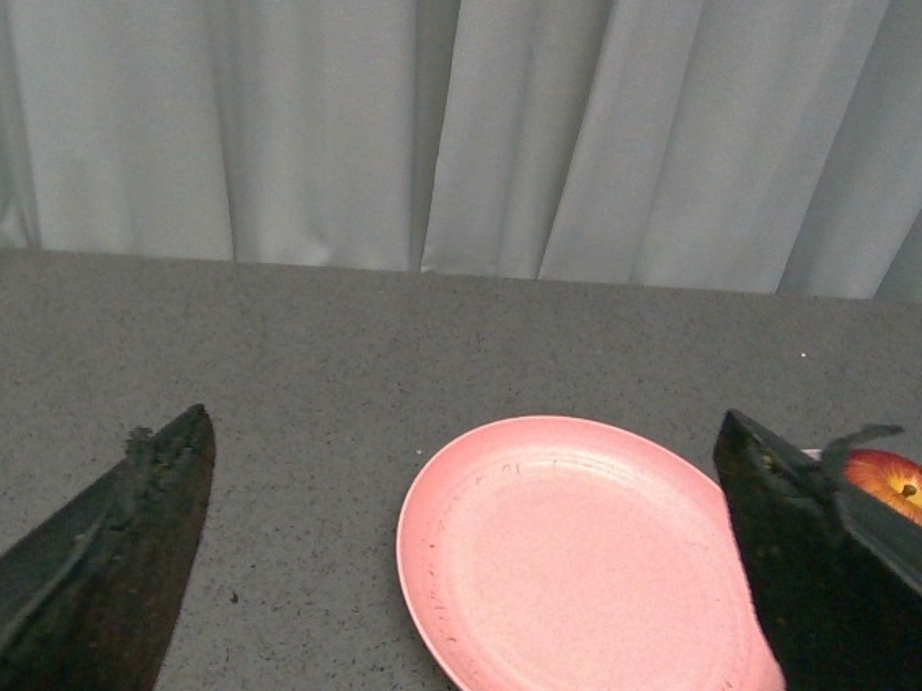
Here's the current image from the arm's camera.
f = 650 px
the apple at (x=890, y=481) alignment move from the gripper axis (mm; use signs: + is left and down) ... [-280, 210]
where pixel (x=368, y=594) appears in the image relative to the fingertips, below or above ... below
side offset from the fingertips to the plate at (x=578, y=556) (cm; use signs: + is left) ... -10
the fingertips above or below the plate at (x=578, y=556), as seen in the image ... above
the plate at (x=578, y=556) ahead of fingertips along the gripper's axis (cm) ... 19
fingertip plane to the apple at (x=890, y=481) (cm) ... 20
